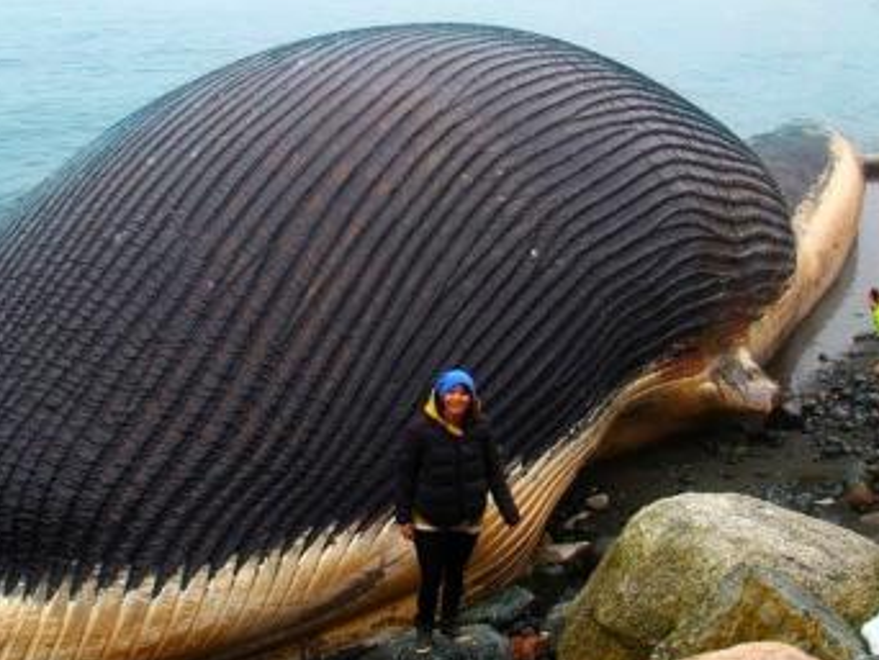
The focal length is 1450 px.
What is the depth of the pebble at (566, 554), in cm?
905.5
